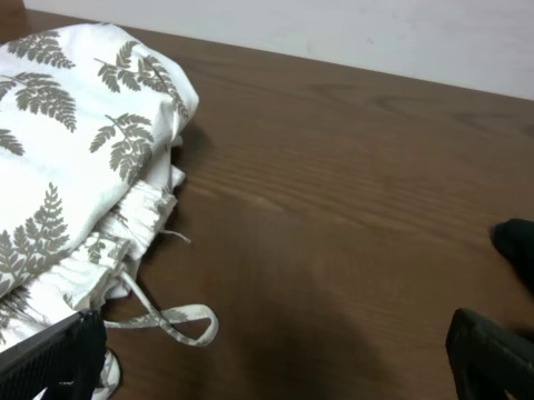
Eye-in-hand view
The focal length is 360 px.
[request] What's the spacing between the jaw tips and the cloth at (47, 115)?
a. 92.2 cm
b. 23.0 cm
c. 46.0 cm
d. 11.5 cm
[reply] b
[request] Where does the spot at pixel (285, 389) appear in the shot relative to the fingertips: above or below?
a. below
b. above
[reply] a
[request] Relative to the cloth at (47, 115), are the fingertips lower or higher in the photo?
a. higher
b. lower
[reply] b
